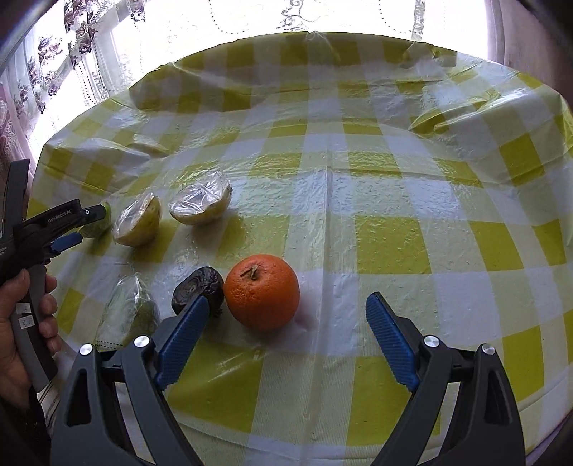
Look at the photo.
Checking point x=357, y=215 against point x=376, y=127, the one with less depth is point x=357, y=215.
Checking point x=458, y=156 against point x=438, y=332, the one with less depth is point x=438, y=332.
Checking point x=313, y=139 against point x=359, y=304, the one with less depth is point x=359, y=304.
The vector from point x=357, y=215 to point x=458, y=156 has a length of 19.7 centimeters.
